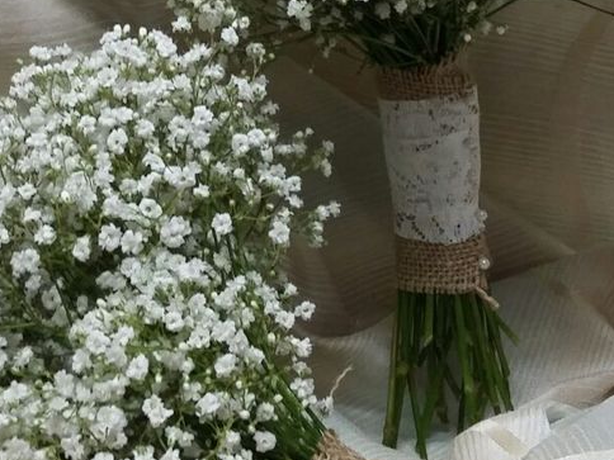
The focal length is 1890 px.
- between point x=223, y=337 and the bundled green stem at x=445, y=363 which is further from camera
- The bundled green stem at x=445, y=363.
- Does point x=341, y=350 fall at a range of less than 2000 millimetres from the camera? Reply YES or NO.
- YES.
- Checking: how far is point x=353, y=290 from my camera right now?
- 92.0 centimetres.
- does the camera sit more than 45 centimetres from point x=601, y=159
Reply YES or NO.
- YES.
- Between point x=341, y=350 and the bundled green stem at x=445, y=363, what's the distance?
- 5.4 centimetres.
